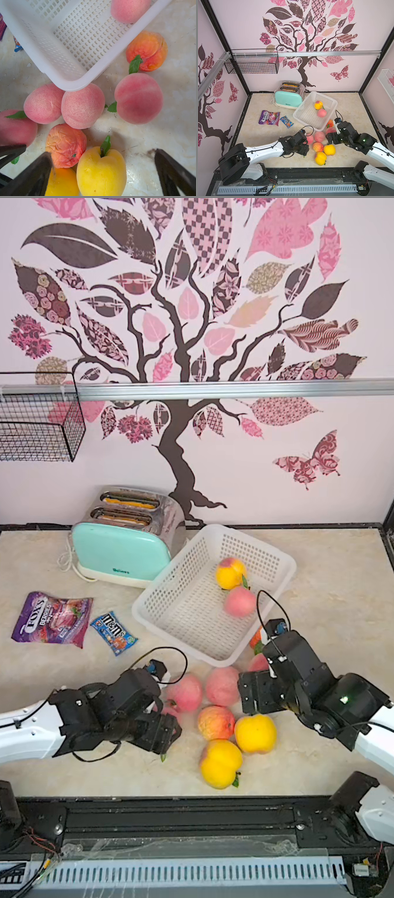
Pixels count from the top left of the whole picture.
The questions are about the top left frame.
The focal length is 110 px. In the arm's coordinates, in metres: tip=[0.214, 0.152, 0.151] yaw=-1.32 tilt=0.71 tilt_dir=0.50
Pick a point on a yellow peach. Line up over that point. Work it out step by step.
Yellow peach: pixel (101, 171)
Where the gripper would land: (117, 136)
Offset right in the image: about -0.018 m
Offset up in the image: about -0.039 m
Image right, in the arm's axes = (cos(yaw), sin(yaw)) = (cos(-1.32), sin(-1.32)) = (0.248, -0.969)
Image up, in the arm's axes = (-sin(yaw), cos(yaw)) = (0.969, 0.248)
Move = offset right * image right + offset up * image up = -0.018 * (0.248, -0.969) + (-0.039) * (0.969, 0.248) = (-0.042, 0.008) m
Goal = tip + move = (0.214, 0.152) + (-0.042, 0.008) = (0.172, 0.160) m
Distance to move = sqrt((-0.042)^2 + 0.008^2) = 0.043 m
Lined up to begin with (within 0.02 m)? 0.043 >= 0.02, so no
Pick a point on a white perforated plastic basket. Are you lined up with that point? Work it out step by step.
White perforated plastic basket: pixel (71, 86)
Where the gripper would land: (117, 136)
Offset right in the image: about -0.054 m
Offset up in the image: about 0.073 m
Image right, in the arm's axes = (cos(yaw), sin(yaw)) = (cos(-1.32), sin(-1.32)) = (0.248, -0.969)
Image up, in the arm's axes = (-sin(yaw), cos(yaw)) = (0.969, 0.248)
Move = offset right * image right + offset up * image up = -0.054 * (0.248, -0.969) + 0.073 * (0.969, 0.248) = (0.057, 0.070) m
Goal = tip + move = (0.214, 0.152) + (0.057, 0.070) = (0.271, 0.222) m
Distance to move = sqrt(0.057^2 + 0.070^2) = 0.090 m
Lined up (within 0.02 m)? 0.090 >= 0.02, so no
